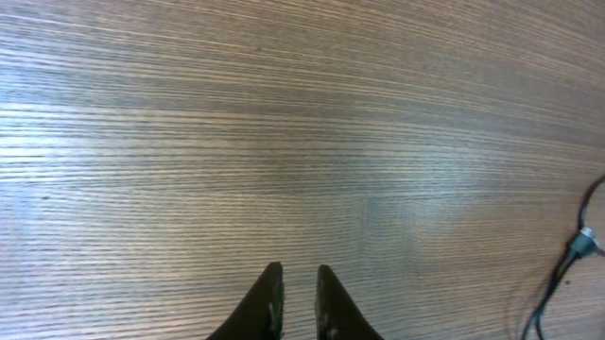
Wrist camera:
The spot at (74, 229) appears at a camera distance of thirteen centimetres.
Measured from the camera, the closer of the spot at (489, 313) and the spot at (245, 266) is the spot at (245, 266).
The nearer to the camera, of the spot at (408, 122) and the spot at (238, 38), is the spot at (238, 38).
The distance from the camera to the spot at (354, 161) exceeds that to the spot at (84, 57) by five centimetres.
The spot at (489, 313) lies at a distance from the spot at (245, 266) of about twenty centimetres.
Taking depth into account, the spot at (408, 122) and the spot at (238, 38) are eleven centimetres apart.
